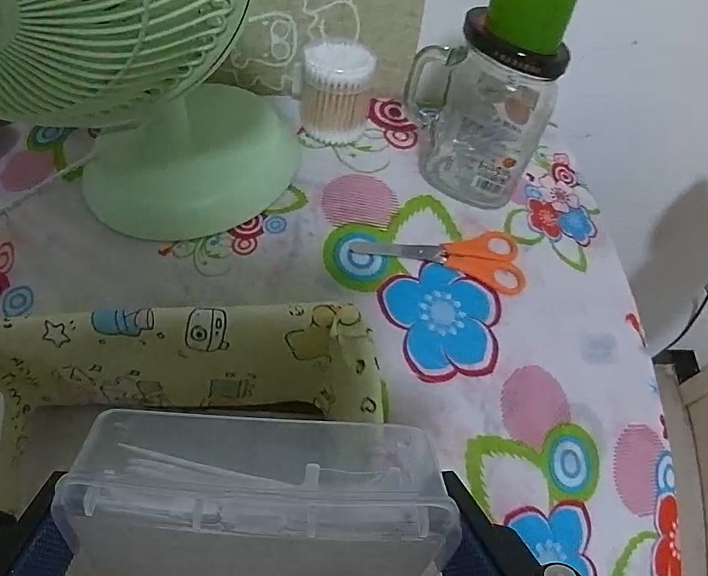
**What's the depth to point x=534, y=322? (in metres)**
Somewhere near 0.316 metres.

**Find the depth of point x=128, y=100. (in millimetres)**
It's roughly 201 millimetres from the lens.

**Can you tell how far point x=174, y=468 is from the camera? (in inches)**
Roughly 3.4 inches.

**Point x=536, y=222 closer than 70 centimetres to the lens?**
yes

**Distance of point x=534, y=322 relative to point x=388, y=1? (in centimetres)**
Best guess: 27.8 centimetres.

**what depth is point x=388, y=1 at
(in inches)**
I'd say 13.8 inches.

